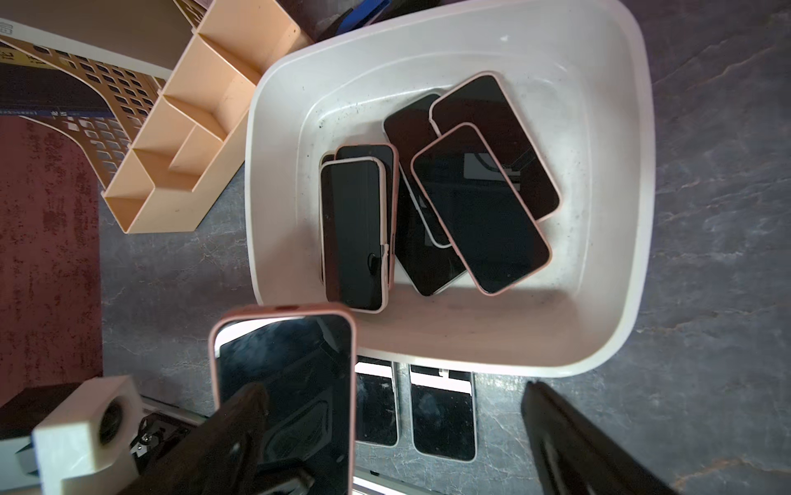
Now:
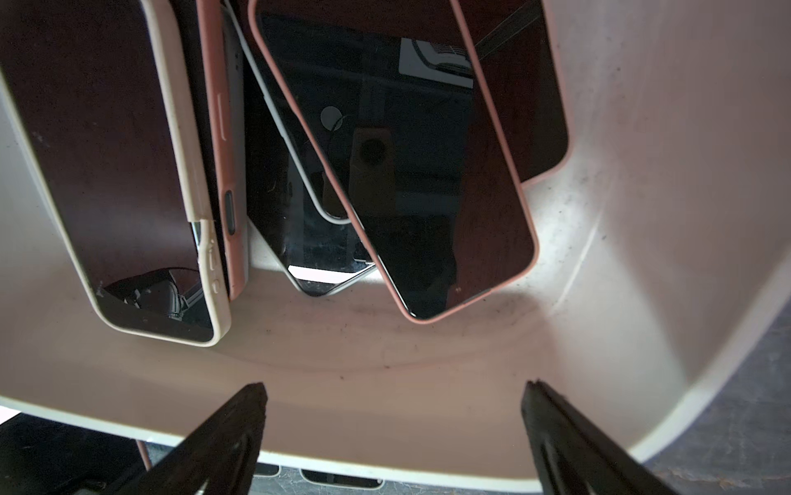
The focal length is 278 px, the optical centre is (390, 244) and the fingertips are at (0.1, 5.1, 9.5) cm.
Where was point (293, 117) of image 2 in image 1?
[423, 200]
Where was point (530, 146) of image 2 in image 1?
[539, 203]
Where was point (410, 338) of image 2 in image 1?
[485, 320]
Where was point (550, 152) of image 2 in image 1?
[550, 203]
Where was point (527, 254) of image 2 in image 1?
[546, 255]
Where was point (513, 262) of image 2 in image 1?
[539, 260]
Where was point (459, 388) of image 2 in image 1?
[518, 338]
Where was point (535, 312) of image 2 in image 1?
[566, 298]
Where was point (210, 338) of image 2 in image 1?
[379, 307]
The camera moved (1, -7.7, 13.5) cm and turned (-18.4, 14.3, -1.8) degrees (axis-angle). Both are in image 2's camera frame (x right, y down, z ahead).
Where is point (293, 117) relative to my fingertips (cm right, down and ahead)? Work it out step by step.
Match in image 1: (423, 200)
Lens distortion: small
Without the rotation = (423, 200) rotated by (18.4, -14.3, 1.8) degrees = (355, 99)
Disparity in x = 355 − 293 = 62 px
Pixels from centre = 355 − 390 = -35 px
Depth = (focal length × move right − pixels from centre × move ahead) / disparity = (278 × 1 − (-35) × 13.5) / 62 = (278 − (-472.5)) / 62 = 750.5 / 62 = 12.1 cm
Right of the camera ≈ -4.2 cm
Down from the camera ≈ -5.2 cm
Offset = (right, down, depth) − fingertips = (-4.2, -5.2, 12.1) − (0.1, 5.1, 9.5) = (-4.3, -10.3, 2.6) cm
Would the fingertips close on that exact spot? no
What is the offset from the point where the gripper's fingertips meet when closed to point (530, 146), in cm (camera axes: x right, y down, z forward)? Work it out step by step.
Match in image 1: (539, 203)
Lens distortion: small
Without the rotation = (539, 203) rotated by (18.4, -14.3, 1.8) degrees = (471, 117)
Disparity in x = 471 − 530 = -59 px
Pixels from centre = 471 − 390 = 81 px
Depth = (focal length × move right − pixels from centre × move ahead) / disparity = (278 × 1 − 81 × 13.5) / (-59) = (278 − 1093.5) / (-59) = -815.5 / (-59) = 13.8 cm
Right of the camera ≈ 7.0 cm
Down from the camera ≈ -4.6 cm
Offset = (right, down, depth) − fingertips = (7.0, -4.6, 13.8) − (0.1, 5.1, 9.5) = (6.9, -9.7, 4.3) cm
Would the fingertips close on that exact spot? no
